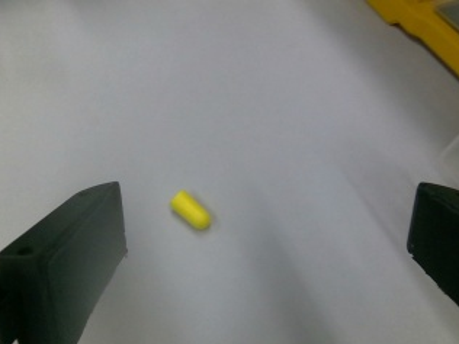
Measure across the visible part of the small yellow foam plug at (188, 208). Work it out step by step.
Actual size ≈ 2.6 cm
Opposite edges: (175, 195), (207, 227)
Apparent size = √((207 - 175)² + (227 - 195)²) = 45 px
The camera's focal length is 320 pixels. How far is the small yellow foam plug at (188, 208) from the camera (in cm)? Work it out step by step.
Distance from the camera = focal length × actual size / apparent size = 320 × 2.6 / 45 = 18.5 cm
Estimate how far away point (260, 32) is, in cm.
26.9
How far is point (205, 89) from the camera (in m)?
0.24
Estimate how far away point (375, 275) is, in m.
0.17
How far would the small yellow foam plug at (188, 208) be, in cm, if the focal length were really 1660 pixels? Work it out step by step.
Distance from the camera = focal length × actual size / apparent size = 1660 × 2.6 / 45 = 95.9 cm
